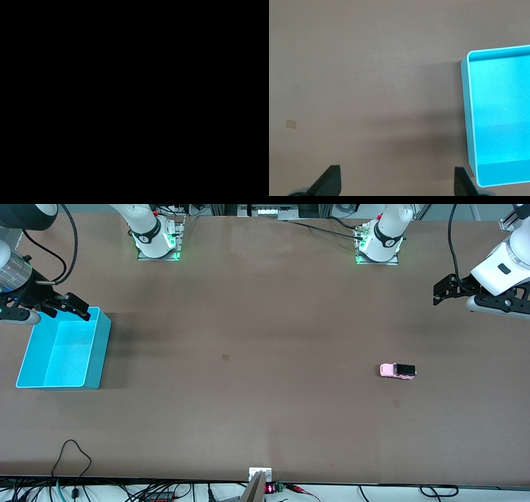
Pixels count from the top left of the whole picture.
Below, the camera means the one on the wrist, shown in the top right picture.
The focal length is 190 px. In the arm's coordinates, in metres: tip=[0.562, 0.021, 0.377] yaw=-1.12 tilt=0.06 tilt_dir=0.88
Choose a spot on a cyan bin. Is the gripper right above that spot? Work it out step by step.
Cyan bin: at (470, 110)
Spot straight below the gripper: (410, 114)
Offset right in the image: about 0.144 m
Offset up in the image: about 0.017 m
Image right, in the arm's axes = (cos(yaw), sin(yaw)) = (cos(-1.12), sin(-1.12)) = (0.436, -0.900)
Image up, in the arm's axes = (-sin(yaw), cos(yaw)) = (0.900, 0.436)
Move = offset right * image right + offset up * image up = 0.144 * (0.436, -0.900) + 0.017 * (0.900, 0.436) = (0.078, -0.122) m
Target = tip + move = (0.562, 0.021) + (0.078, -0.122) = (0.640, -0.101) m
Distance to move = sqrt(0.078^2 + (-0.122)^2) = 0.145 m
Lined up (within 0.02 m)? 0.145 >= 0.02, so no
